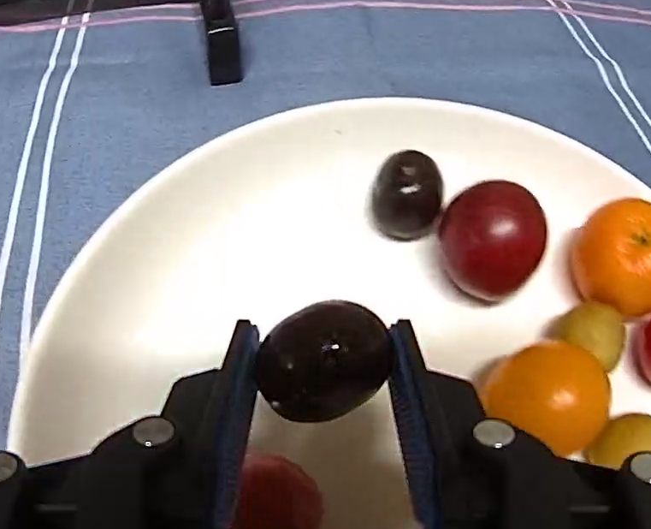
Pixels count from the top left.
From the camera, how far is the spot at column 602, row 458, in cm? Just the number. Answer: 14.0
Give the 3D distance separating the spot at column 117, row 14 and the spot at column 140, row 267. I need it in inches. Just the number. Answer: 7.8
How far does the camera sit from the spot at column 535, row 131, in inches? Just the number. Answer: 7.8
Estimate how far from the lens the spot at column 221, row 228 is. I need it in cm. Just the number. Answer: 17.4
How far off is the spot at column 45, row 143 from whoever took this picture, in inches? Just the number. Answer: 8.2
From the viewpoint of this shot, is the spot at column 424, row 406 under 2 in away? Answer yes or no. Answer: No.
